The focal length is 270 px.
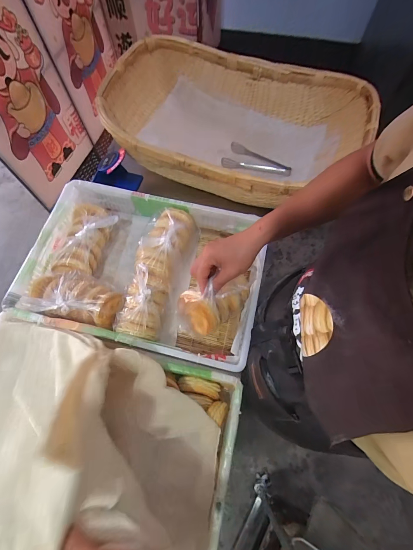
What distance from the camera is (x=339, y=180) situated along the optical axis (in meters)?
0.474

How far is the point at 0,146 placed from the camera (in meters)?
1.119

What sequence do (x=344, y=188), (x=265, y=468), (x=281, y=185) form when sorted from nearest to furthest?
(x=344, y=188)
(x=281, y=185)
(x=265, y=468)

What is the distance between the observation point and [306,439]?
59.9 centimetres

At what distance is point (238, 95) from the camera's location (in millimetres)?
1000

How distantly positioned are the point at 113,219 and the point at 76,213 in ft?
0.390

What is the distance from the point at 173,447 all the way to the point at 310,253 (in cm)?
148.5

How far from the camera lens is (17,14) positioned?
103.7 centimetres

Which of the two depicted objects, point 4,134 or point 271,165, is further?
point 4,134

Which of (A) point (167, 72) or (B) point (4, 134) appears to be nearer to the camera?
(A) point (167, 72)

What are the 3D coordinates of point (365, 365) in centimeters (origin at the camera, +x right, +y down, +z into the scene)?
(16.5, 9.4, 28.1)

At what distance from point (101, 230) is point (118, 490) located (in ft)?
2.027

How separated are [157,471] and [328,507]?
0.904 metres

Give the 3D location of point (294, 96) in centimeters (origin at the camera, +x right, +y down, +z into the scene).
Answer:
(30.2, -61.7, 93.5)

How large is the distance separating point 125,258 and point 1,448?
52.3 cm

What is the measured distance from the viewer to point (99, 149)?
1725 mm

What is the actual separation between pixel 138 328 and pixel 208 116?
33.44 inches

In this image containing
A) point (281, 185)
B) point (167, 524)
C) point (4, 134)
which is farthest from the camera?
point (4, 134)

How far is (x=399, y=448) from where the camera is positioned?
0.806 feet

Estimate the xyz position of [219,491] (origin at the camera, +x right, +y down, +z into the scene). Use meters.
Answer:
(0.026, 0.416, 0.520)

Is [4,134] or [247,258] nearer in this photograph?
[247,258]

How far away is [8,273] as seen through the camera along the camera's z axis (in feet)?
5.358

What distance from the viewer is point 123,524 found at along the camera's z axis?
0.345 metres
